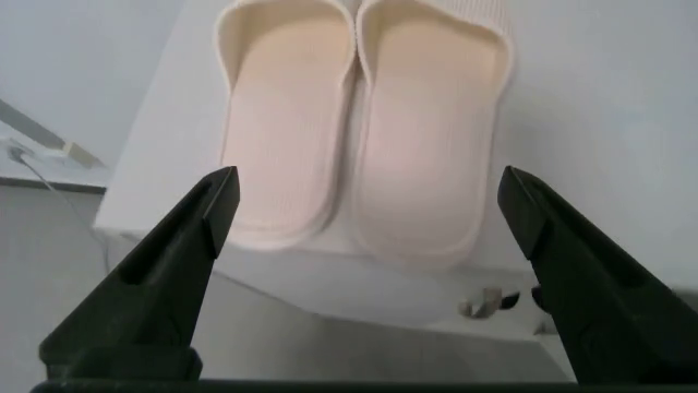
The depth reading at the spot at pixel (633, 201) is 8.9 in.
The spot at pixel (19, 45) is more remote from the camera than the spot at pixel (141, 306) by 19.1 in.
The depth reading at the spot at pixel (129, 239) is 9.9 in.
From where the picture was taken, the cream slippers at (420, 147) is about 8.8 in away.
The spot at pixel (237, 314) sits 40.1 in from the camera.
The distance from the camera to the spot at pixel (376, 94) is 9.4 in.
